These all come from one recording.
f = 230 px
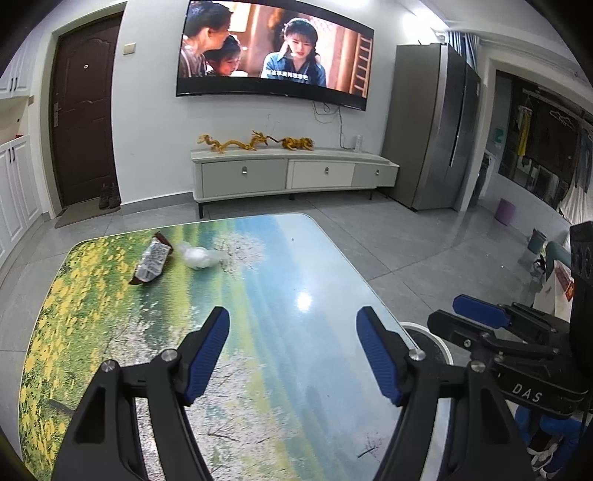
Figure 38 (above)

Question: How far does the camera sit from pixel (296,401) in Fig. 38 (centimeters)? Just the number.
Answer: 19.5

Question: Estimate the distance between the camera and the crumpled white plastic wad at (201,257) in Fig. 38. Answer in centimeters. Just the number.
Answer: 32.7

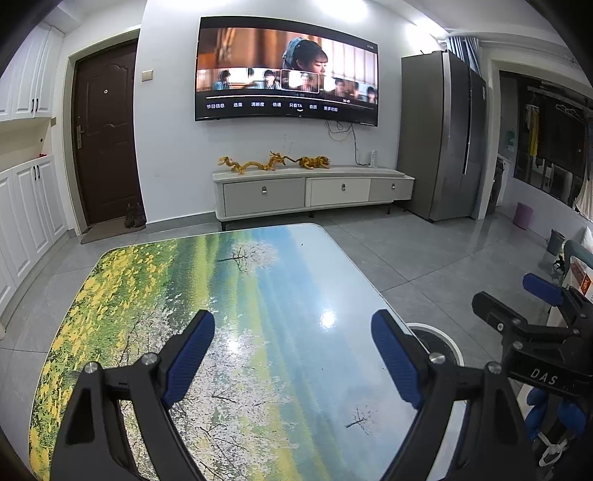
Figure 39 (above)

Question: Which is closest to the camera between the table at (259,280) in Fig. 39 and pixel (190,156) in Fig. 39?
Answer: table at (259,280) in Fig. 39

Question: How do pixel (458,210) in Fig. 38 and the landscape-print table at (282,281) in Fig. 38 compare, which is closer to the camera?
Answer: landscape-print table at (282,281) in Fig. 38

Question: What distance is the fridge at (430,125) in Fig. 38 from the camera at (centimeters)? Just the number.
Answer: 152.6

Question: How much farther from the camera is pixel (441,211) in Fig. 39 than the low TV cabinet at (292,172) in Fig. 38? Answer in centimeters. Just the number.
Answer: 32.1

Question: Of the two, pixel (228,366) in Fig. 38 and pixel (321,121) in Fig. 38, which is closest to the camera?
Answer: pixel (228,366) in Fig. 38

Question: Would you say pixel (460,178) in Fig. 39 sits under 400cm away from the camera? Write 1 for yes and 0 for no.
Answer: 1

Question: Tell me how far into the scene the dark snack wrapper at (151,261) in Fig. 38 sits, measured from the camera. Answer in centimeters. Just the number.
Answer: 30.6

